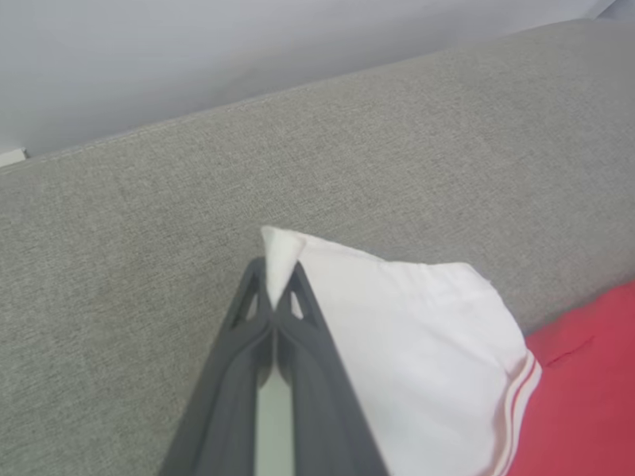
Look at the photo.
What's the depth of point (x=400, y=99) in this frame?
approximately 11.4 inches

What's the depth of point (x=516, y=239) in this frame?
approximately 10.1 inches

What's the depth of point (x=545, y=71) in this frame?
approximately 13.7 inches

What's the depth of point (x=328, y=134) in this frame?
approximately 10.2 inches

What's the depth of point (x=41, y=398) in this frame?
approximately 6.0 inches

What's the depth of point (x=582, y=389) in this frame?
approximately 8.5 inches

